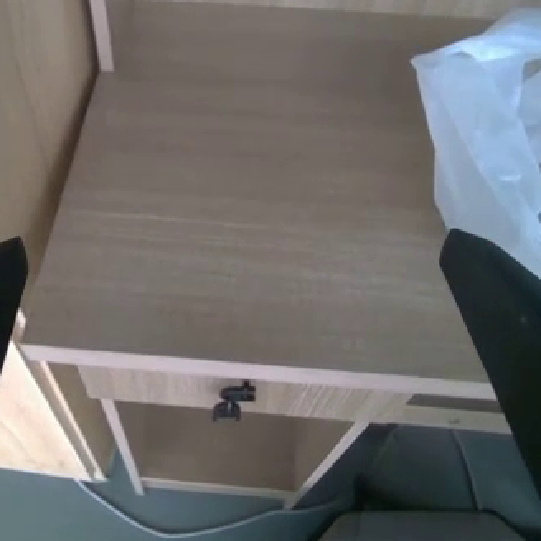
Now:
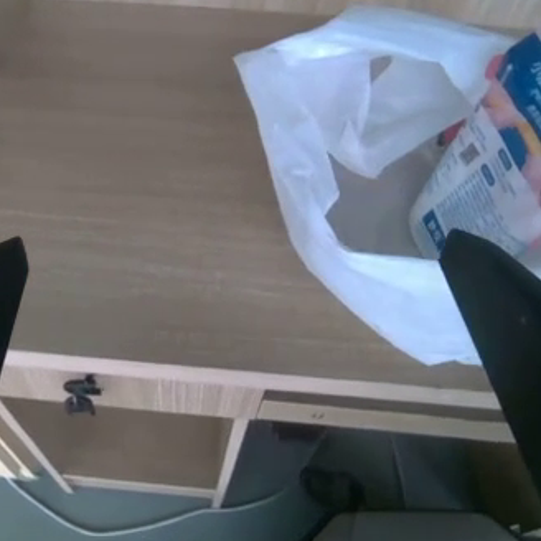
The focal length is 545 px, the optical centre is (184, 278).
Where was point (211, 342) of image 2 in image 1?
[381, 348]
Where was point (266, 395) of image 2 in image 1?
[412, 399]
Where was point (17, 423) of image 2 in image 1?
[121, 427]
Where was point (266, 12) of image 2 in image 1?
[372, 13]
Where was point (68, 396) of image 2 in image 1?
[219, 402]
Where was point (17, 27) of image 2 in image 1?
[126, 29]
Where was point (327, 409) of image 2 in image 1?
[467, 414]
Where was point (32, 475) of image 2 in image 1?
[103, 478]
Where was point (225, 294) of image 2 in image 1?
[385, 300]
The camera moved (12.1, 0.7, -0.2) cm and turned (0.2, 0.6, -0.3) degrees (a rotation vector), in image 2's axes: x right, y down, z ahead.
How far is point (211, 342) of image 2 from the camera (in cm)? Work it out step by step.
Match in image 1: (381, 348)
Lens distortion: small
Corrected for the turn = (381, 348) rotated by (-0.2, -0.6, 0.3) degrees = (374, 351)
Shift in x = 374 - 211 = 163 px
Pixels from centre = 374 - 184 = 190 px
Depth = (focal length × move right - pixels from centre × move ahead) / shift = (545 × 12.1 - 190 × (-0.2)) / 163 = (6594.5 - (-38)) / 163 = 6632.5 / 163 = 40.7 cm
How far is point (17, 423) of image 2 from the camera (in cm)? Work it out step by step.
Match in image 1: (121, 427)
Lens distortion: small
Corrected for the turn = (121, 427) rotated by (-0.2, -0.6, 0.3) degrees = (114, 429)
Shift in x = 114 - 17 = 97 px
Pixels from centre = 114 - 184 = -70 px
Depth = (focal length × move right - pixels from centre × move ahead) / shift = (545 × 12.1 - (-70) × (-0.2)) / 97 = (6594.5 - 14) / 97 = 6580.5 / 97 = 67.8 cm
